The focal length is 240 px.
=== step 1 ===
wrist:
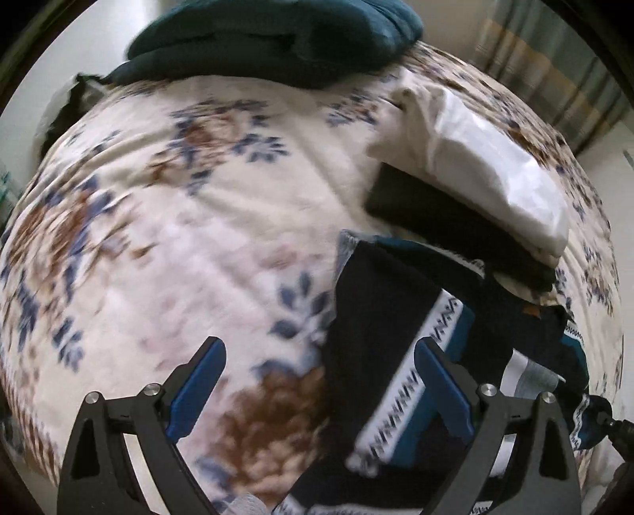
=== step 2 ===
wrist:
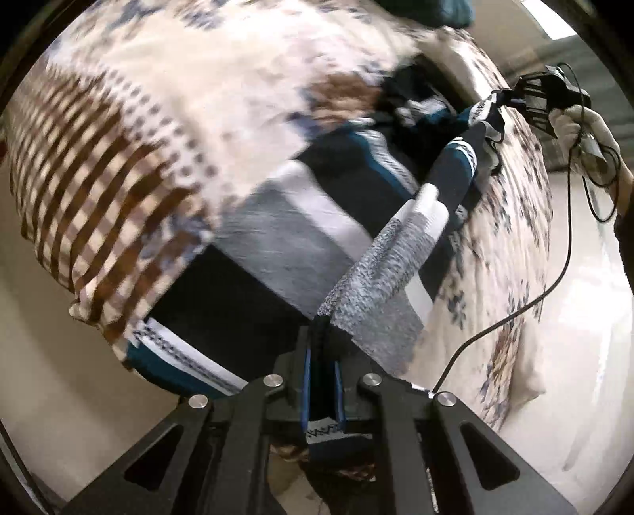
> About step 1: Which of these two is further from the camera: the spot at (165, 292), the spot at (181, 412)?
the spot at (165, 292)
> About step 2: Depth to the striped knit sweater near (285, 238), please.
0.209 m
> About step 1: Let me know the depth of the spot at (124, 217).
0.239 m
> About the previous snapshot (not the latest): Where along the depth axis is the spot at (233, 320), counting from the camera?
0.225 m
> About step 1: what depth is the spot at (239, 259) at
0.247 m
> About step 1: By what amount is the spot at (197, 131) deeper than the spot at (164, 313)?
0.097 m
